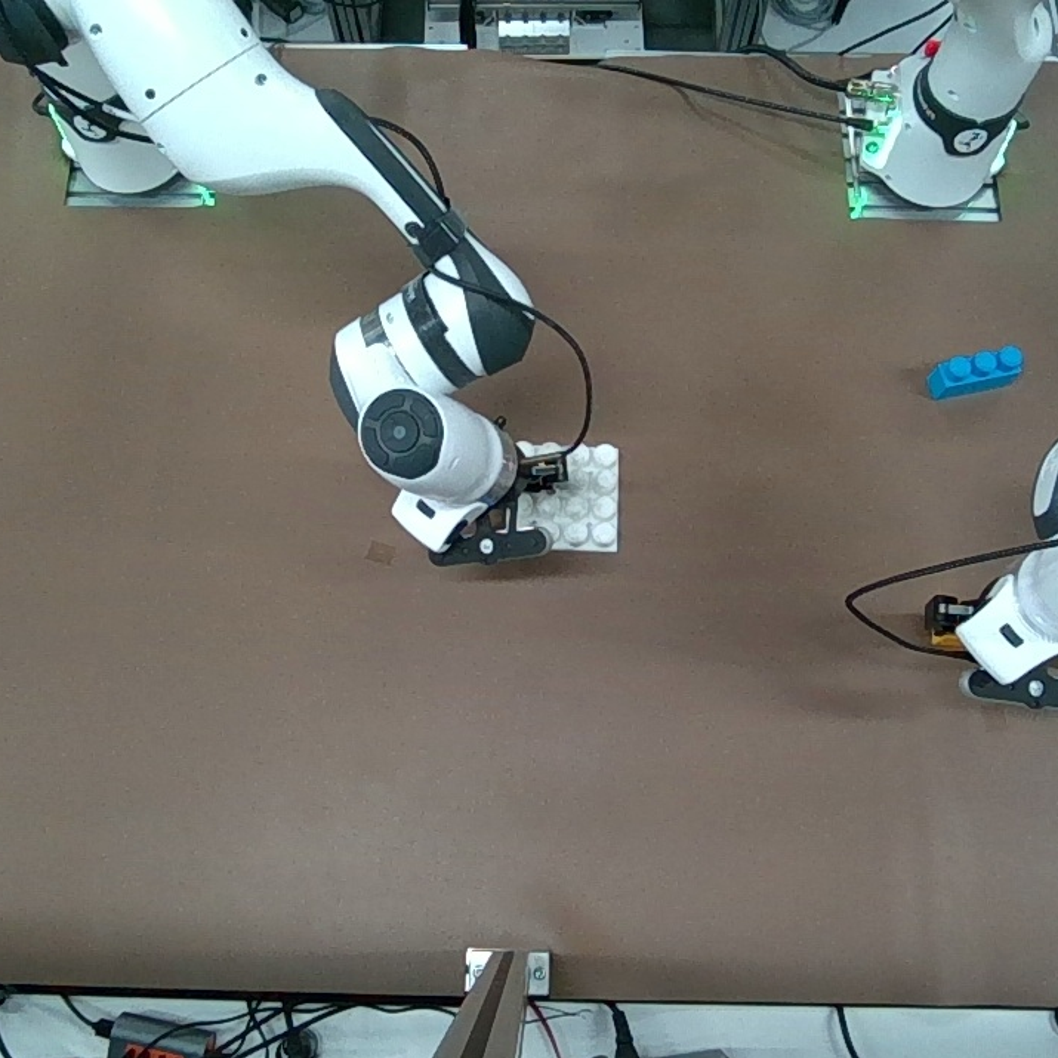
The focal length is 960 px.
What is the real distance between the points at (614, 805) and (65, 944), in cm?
57.3
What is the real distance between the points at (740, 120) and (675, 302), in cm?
30.1
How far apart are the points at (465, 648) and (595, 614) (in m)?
0.151
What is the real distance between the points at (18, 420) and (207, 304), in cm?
26.7
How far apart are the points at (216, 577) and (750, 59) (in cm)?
100.1
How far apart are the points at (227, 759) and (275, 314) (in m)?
0.548
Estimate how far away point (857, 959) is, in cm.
97.1
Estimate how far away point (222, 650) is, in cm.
107.3
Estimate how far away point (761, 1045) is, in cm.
94.9
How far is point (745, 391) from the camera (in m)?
1.180
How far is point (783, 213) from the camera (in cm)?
125.7
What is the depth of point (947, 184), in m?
1.229
